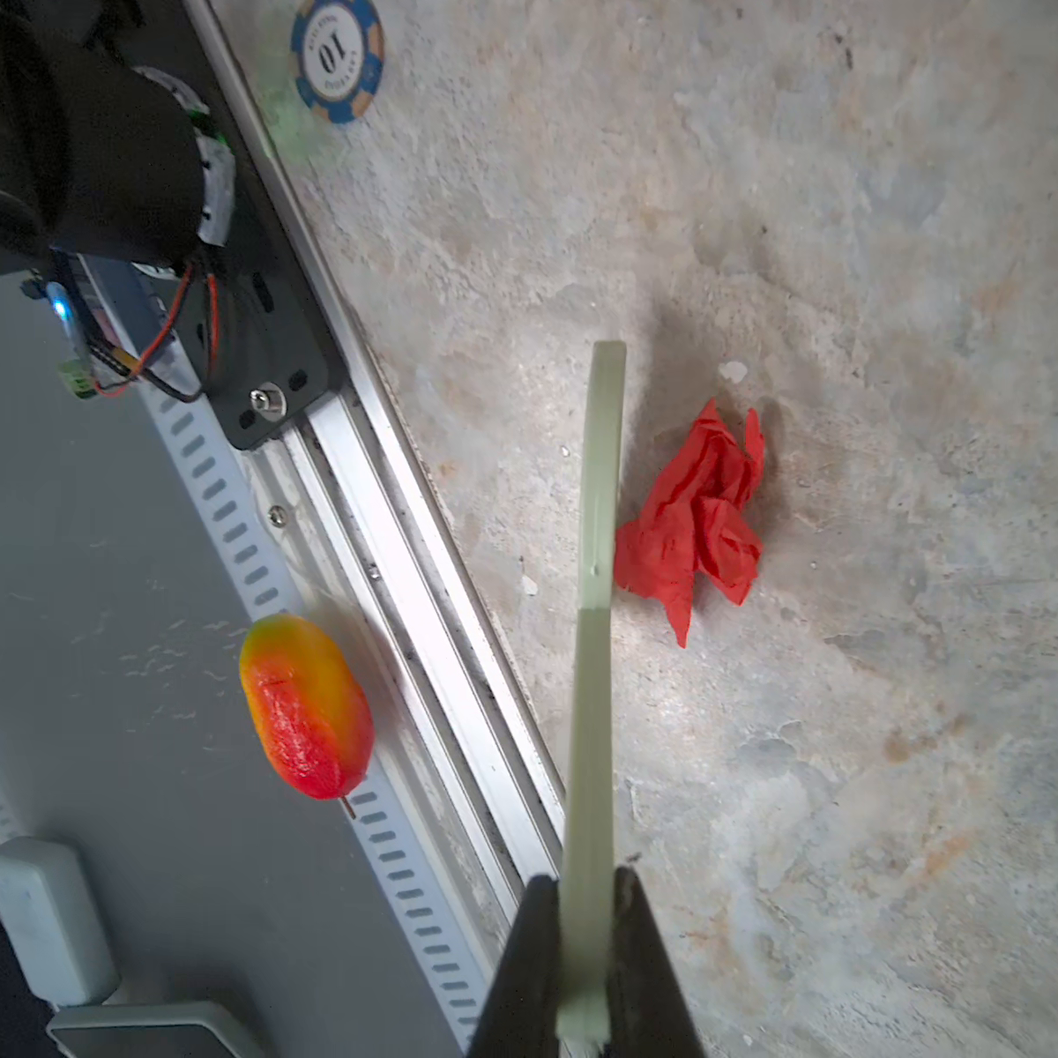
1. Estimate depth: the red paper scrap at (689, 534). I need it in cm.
roughly 19.8 cm
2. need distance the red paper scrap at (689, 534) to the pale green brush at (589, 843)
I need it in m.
roughly 0.127 m
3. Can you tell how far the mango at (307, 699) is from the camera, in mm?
roughly 251 mm
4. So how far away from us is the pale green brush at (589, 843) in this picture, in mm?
roughly 86 mm
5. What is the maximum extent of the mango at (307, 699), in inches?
roughly 3.2 in
